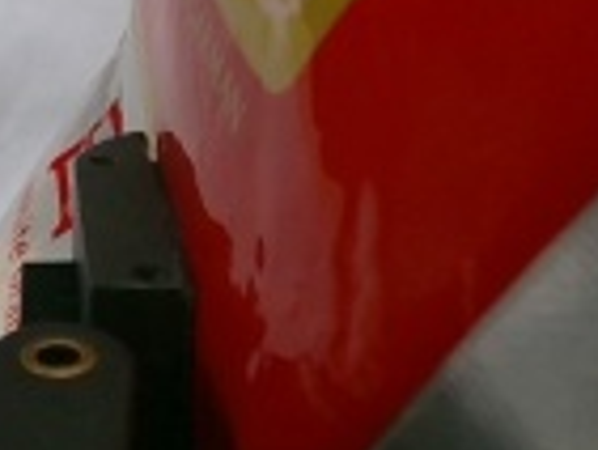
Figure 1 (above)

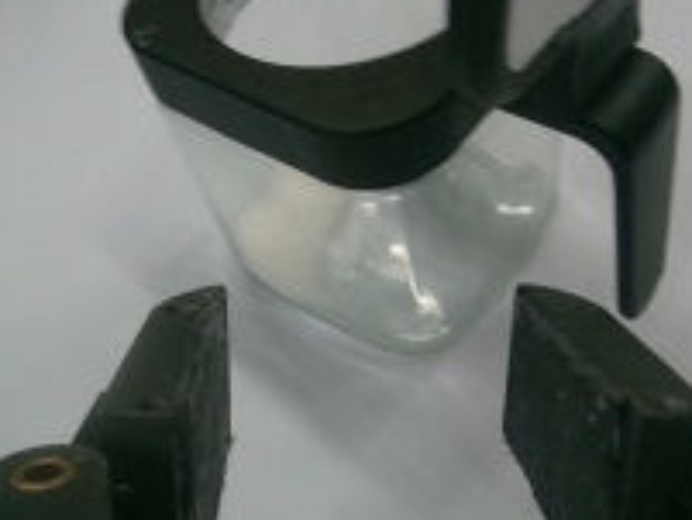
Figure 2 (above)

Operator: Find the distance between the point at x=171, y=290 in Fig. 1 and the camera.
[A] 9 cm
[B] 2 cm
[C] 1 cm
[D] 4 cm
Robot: A
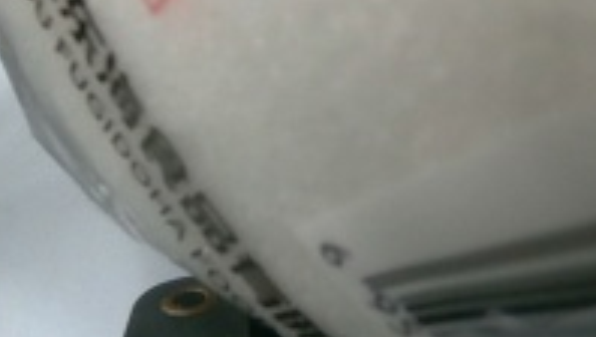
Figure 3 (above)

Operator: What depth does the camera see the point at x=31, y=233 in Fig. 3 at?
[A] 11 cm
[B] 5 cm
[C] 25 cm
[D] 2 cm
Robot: C
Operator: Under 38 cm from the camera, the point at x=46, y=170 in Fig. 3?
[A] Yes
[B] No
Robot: A
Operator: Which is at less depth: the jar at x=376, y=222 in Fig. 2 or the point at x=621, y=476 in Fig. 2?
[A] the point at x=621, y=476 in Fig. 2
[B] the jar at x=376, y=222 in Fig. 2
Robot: A
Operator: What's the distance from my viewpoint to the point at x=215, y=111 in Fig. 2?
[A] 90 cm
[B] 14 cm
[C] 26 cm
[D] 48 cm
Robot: B
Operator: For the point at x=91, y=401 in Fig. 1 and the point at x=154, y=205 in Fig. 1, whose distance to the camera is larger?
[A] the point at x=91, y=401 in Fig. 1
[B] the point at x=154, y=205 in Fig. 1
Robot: B
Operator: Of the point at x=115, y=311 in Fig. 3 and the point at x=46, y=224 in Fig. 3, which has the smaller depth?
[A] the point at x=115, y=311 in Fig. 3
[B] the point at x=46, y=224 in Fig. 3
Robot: A
